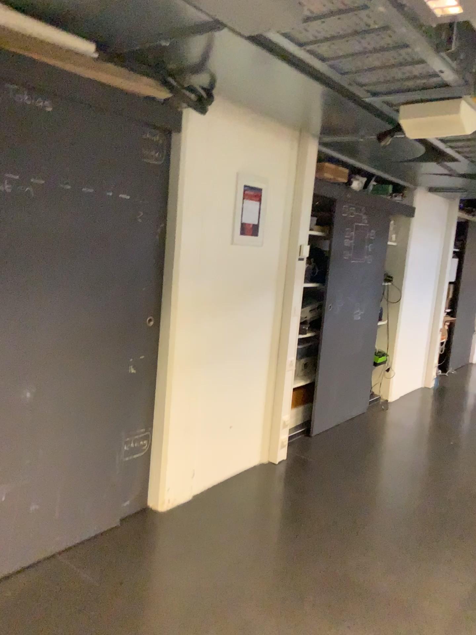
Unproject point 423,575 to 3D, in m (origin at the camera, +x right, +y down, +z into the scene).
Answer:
(0.88, 1.24, 2.51)

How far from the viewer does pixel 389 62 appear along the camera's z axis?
5.70 ft

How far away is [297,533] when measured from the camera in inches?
110

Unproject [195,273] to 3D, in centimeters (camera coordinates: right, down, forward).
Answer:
(-23, -23, 286)

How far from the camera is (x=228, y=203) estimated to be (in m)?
3.00

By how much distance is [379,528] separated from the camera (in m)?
2.91

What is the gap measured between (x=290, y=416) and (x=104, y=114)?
270 centimetres

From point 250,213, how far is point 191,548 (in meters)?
1.88

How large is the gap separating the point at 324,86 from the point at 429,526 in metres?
2.39

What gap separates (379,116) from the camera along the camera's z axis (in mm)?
2537

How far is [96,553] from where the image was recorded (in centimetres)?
248

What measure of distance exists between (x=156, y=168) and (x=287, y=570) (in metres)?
2.03

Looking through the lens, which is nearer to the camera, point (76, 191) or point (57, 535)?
point (76, 191)

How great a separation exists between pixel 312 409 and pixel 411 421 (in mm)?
1251

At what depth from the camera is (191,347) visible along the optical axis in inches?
115

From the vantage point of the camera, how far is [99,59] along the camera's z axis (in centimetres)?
205

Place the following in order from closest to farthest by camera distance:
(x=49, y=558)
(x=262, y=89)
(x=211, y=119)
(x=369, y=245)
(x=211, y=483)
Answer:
(x=49, y=558) < (x=262, y=89) < (x=211, y=119) < (x=211, y=483) < (x=369, y=245)

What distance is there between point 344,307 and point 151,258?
222 centimetres

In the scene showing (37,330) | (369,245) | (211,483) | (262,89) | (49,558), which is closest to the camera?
(37,330)

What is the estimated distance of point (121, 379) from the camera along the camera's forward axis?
2.64 metres

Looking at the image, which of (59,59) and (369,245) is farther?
(369,245)

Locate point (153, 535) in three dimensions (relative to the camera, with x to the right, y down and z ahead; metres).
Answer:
(-0.43, 1.11, 2.66)

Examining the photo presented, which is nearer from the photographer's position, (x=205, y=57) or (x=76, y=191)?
(x=205, y=57)
